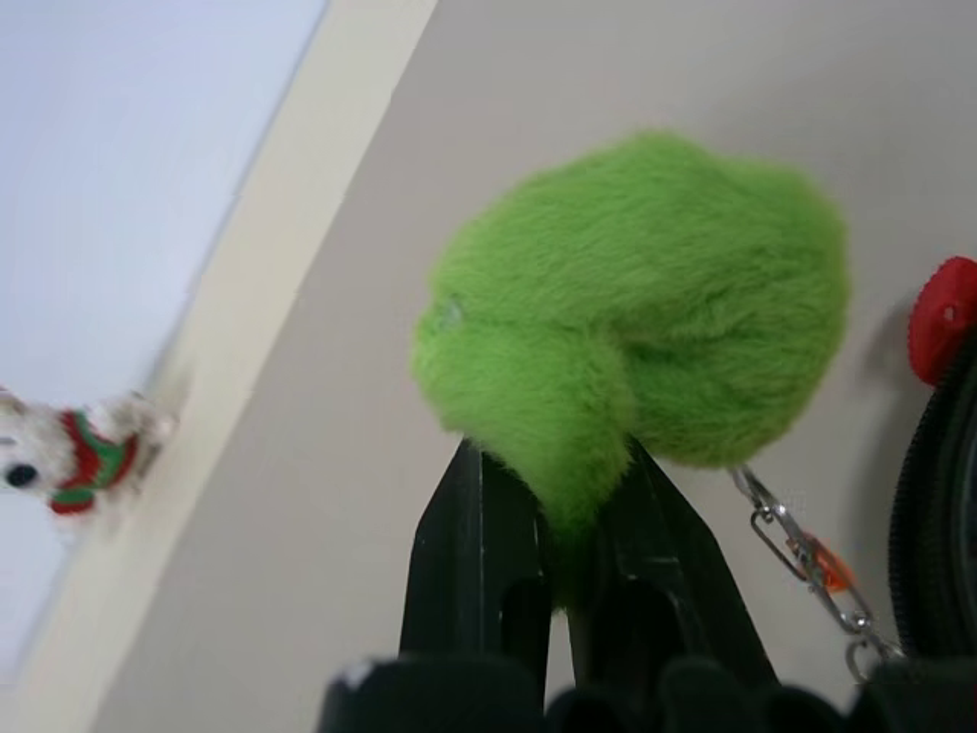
[request] Check whether the fluffy green pom-pom at pixel 641,307 measures more than 0.03 m from side to side. If it isn't there, say "skip".
[reply] Yes
